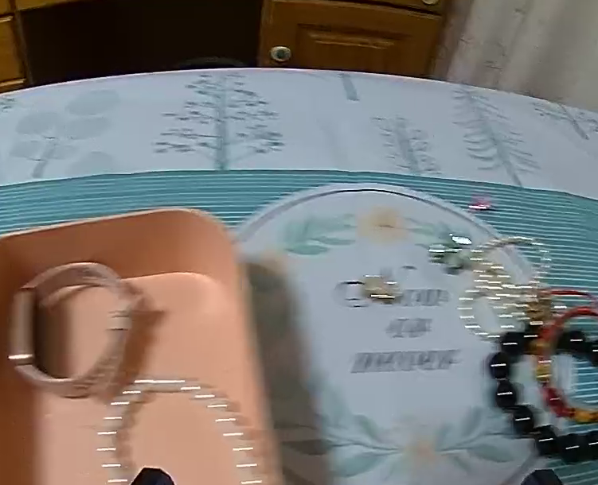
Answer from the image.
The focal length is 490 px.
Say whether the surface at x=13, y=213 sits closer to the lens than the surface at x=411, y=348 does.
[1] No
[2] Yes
[1]
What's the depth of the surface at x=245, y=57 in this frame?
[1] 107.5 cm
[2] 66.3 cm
[1]
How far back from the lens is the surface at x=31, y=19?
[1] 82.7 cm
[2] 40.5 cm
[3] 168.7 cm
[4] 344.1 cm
[1]
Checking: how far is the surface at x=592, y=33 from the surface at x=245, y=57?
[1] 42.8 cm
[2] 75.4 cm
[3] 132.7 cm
[2]
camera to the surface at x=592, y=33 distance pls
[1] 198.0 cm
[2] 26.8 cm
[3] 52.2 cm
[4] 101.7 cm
[3]
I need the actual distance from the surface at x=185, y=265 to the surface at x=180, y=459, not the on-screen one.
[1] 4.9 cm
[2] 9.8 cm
[2]
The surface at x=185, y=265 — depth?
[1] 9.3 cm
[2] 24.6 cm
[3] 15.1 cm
[2]
